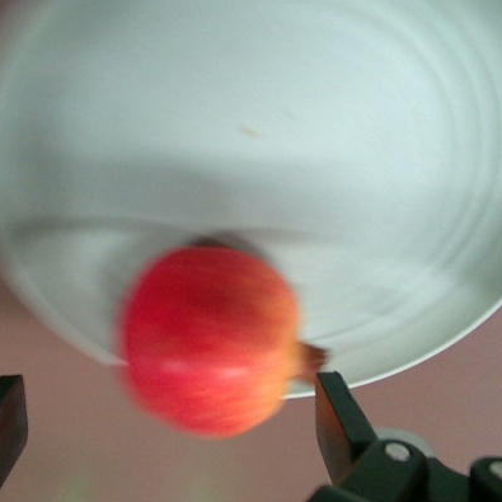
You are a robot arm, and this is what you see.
The gripper's remaining advance to be level with the pomegranate is 15 mm.
To be in line with the pomegranate, the fingertips should slide 12 mm to the right.
On the wrist cam picture, the pomegranate is away from where the fingers aim, vertically, by 9 mm up.
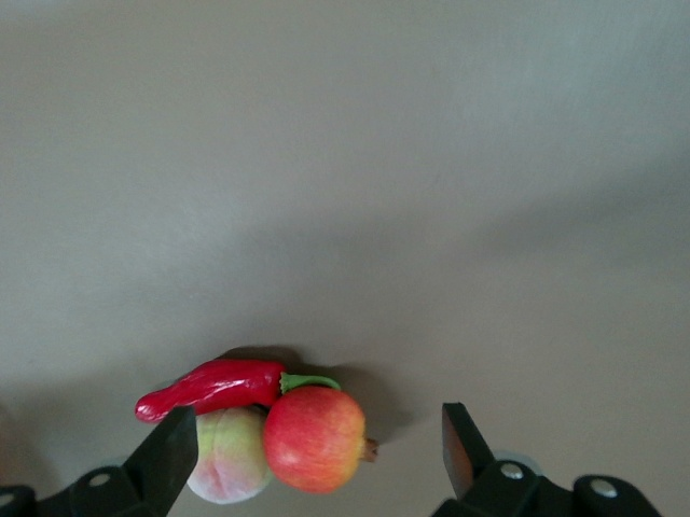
The gripper's remaining advance to be level with the pomegranate seen at (315, 437) is 119 mm.
To be in line with the pomegranate seen at (315, 437), the fingertips should slide 11 mm to the left.
On the wrist cam picture, the pomegranate seen at (315, 437) is away from where the fingers aim, vertically, by 79 mm down.
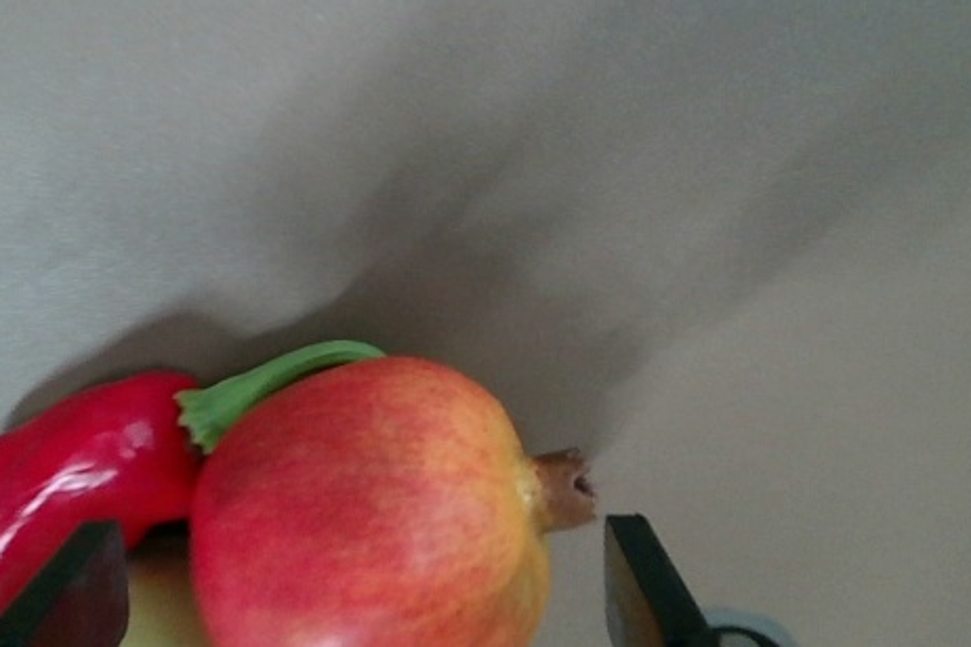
The gripper's remaining advance to be level with the chili seen at (17, 515) is 15 mm.
To be in line with the chili seen at (17, 515), the fingertips should slide 78 mm to the left.
